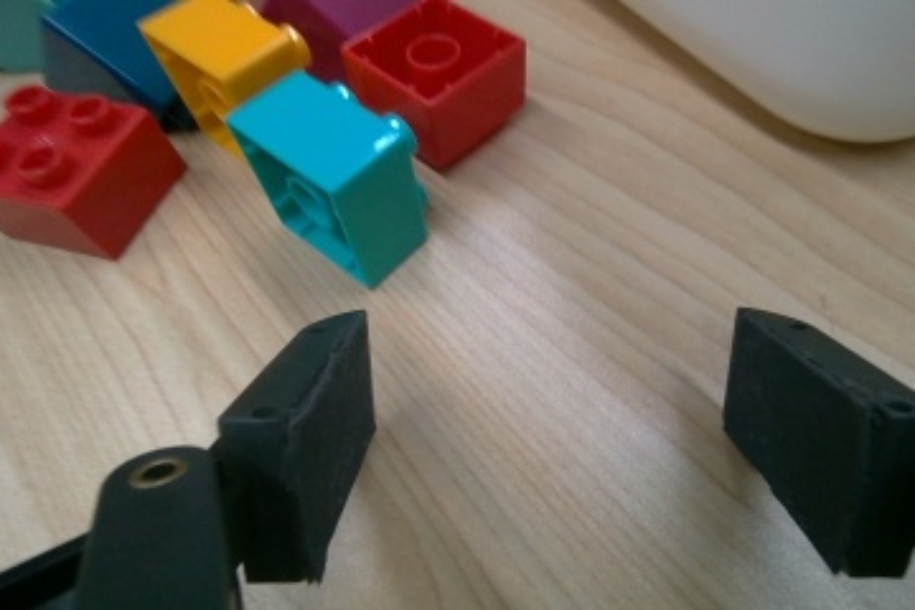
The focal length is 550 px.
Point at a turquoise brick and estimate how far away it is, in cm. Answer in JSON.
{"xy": [329, 153], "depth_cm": 10.0}
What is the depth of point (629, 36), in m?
0.166
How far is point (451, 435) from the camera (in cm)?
10.4
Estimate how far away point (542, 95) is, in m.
0.153
